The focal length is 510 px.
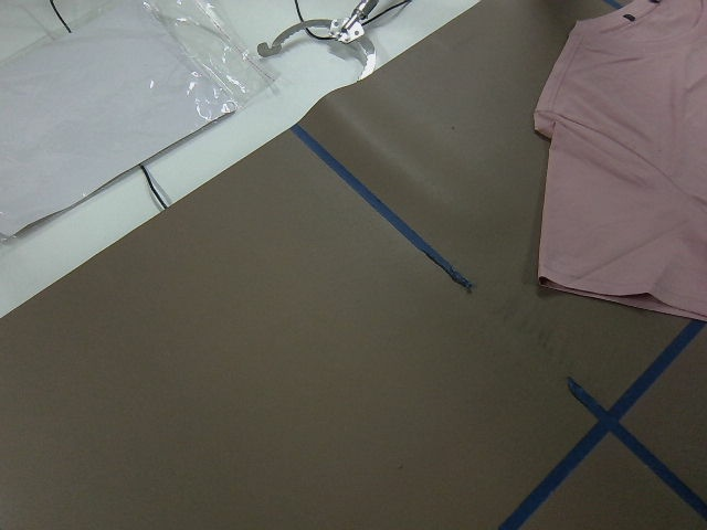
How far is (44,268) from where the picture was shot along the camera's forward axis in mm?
594

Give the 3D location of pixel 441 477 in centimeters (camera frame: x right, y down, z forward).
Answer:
(6.5, 15.7, 38.5)

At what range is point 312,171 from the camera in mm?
515

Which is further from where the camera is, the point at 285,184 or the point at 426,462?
the point at 285,184

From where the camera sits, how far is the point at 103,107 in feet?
2.29

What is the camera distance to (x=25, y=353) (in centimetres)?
44.2

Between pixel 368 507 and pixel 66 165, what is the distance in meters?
0.56

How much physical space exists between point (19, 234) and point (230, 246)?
31.7 centimetres

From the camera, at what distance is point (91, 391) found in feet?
1.40

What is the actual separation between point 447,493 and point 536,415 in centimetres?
9.2

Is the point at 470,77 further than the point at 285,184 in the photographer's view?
Yes

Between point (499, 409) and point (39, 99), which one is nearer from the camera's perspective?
point (499, 409)

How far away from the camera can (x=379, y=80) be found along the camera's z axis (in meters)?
0.57

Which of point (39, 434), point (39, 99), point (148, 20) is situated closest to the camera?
point (39, 434)

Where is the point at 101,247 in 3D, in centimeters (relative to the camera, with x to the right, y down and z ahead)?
(-29.7, -2.4, 60.4)

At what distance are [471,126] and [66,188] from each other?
0.49 m

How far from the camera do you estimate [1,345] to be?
1.462 feet

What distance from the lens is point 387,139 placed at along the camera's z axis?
0.53m

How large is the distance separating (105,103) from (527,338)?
24.53 inches

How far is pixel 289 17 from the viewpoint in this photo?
30.48 inches

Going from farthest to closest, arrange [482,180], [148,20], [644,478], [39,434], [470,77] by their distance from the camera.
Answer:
[148,20] → [470,77] → [482,180] → [39,434] → [644,478]

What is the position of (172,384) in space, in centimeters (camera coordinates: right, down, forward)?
(-15.0, 9.7, 42.5)

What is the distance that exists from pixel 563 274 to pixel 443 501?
8.62 inches
